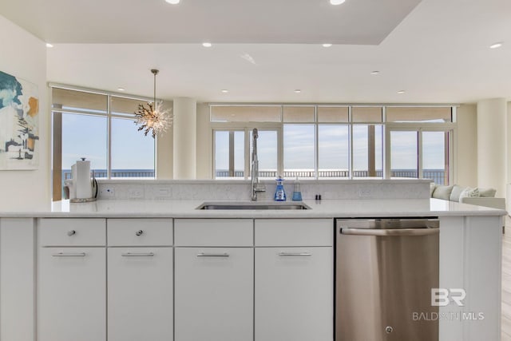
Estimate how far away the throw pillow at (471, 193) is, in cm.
449.4
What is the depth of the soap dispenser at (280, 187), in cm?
213.1
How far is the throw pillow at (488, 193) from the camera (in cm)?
448.8
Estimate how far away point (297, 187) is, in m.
2.117
